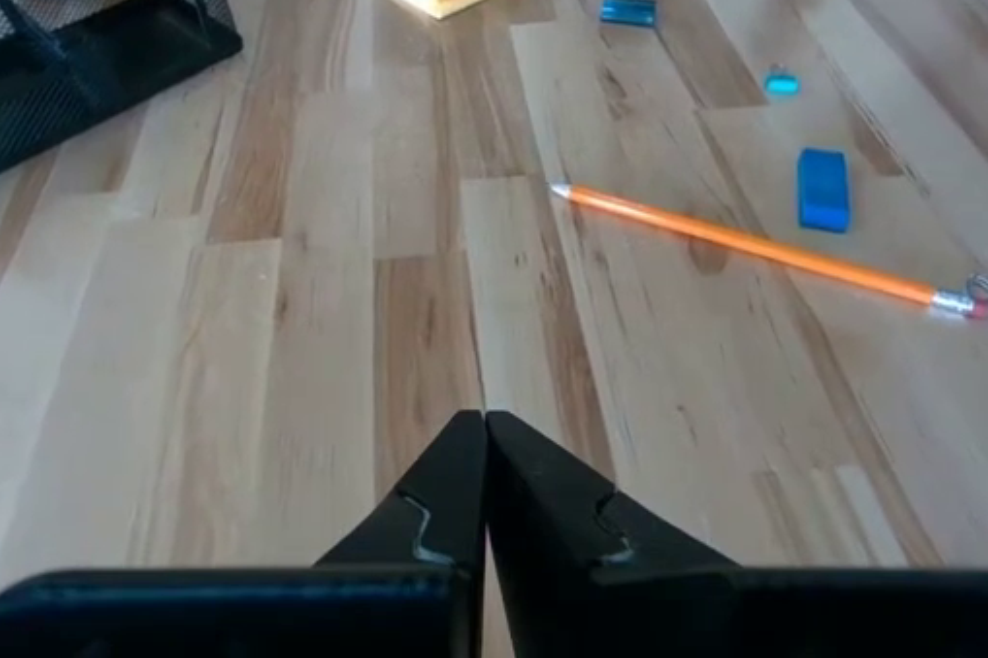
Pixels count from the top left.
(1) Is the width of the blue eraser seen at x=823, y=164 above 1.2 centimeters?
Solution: Yes.
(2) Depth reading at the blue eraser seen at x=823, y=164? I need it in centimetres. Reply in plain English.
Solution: About 31.0 centimeters.
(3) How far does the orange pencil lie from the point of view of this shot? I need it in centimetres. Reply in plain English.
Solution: About 28.4 centimeters from the camera.
